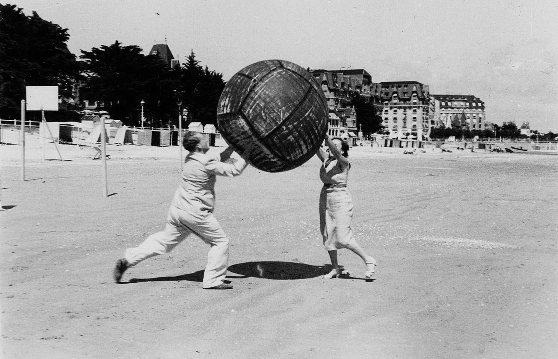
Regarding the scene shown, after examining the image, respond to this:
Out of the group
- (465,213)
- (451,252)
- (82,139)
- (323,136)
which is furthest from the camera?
(82,139)

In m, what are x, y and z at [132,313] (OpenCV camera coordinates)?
(-1.35, 1.23, 5.03)

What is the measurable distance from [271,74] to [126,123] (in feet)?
197

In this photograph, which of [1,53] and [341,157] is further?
[1,53]

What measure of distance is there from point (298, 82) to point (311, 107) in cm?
32

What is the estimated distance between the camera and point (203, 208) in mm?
5816

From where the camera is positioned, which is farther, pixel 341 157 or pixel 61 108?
pixel 61 108

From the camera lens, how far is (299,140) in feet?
18.5

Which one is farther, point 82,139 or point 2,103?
point 2,103

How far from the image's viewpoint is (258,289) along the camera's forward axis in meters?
5.96

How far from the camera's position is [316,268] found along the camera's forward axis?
23.4ft

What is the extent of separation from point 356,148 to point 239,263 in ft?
179

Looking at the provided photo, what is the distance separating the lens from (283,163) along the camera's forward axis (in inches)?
226

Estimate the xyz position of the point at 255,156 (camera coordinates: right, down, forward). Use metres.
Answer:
(-0.25, -0.24, 5.72)

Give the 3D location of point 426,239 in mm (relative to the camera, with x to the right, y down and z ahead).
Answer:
(2509, 1022, 9312)

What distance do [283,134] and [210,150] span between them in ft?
101

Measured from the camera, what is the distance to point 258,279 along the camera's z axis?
6.46m

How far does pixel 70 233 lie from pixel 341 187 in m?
4.78

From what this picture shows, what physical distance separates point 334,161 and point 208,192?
1.60m

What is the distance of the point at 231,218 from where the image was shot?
434 inches

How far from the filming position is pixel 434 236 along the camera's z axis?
9617 millimetres

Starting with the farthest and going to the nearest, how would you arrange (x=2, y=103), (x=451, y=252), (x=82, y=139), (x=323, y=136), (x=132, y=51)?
(x=132, y=51) → (x=2, y=103) → (x=82, y=139) → (x=451, y=252) → (x=323, y=136)

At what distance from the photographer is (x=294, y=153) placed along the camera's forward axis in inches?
224
